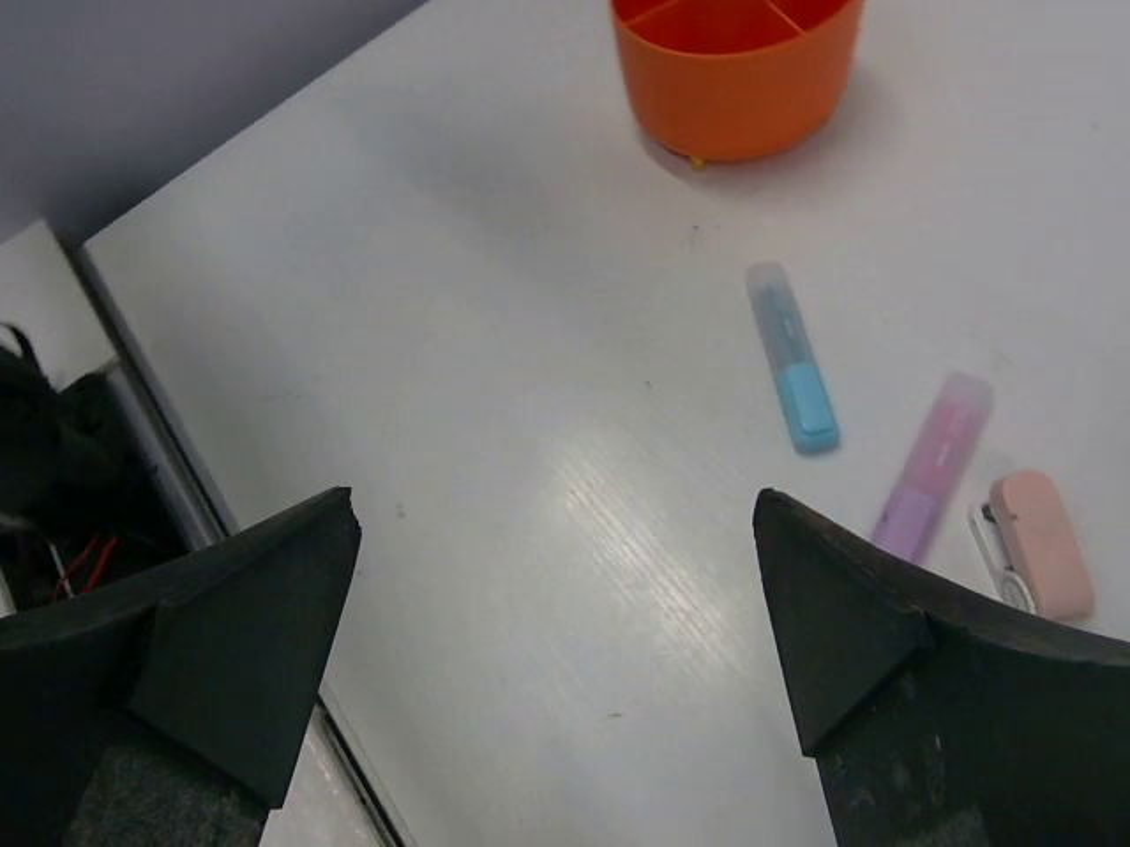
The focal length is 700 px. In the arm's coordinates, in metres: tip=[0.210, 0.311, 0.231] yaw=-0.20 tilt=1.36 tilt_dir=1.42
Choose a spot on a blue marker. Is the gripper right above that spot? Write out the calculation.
Blue marker: pixel (814, 431)
Spot straight below the gripper: (672, 659)
Offset right in the picture ~ 0.080 m
Offset up in the picture ~ 0.107 m
Picture right, in the arm's axes = (cos(yaw), sin(yaw)) = (cos(-0.20), sin(-0.20)) = (0.980, -0.199)
Picture up, in the arm's axes = (-sin(yaw), cos(yaw)) = (0.199, 0.980)
Move = offset right * picture right + offset up * picture up = 0.080 * (0.980, -0.199) + 0.107 * (0.199, 0.980) = (0.100, 0.089) m
Goal = tip + move = (0.210, 0.311) + (0.100, 0.089) = (0.310, 0.400) m
Distance to move = sqrt(0.100**2 + 0.089**2) = 0.134 m
Lined up (within 0.02 m)? 0.134 >= 0.02, so no
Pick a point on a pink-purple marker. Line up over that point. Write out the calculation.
Pink-purple marker: pixel (931, 472)
Spot straight below the gripper: (672, 659)
Offset right in the picture ~ 0.132 m
Offset up in the picture ~ 0.082 m
Picture right, in the arm's axes = (cos(yaw), sin(yaw)) = (cos(-0.20), sin(-0.20)) = (0.980, -0.199)
Picture up, in the arm's axes = (-sin(yaw), cos(yaw)) = (0.199, 0.980)
Move = offset right * picture right + offset up * picture up = 0.132 * (0.980, -0.199) + 0.082 * (0.199, 0.980) = (0.146, 0.054) m
Goal = tip + move = (0.210, 0.311) + (0.146, 0.054) = (0.356, 0.365) m
Distance to move = sqrt(0.146**2 + 0.054**2) = 0.156 m
Lined up already (within 0.02 m)? 0.156 >= 0.02, so no
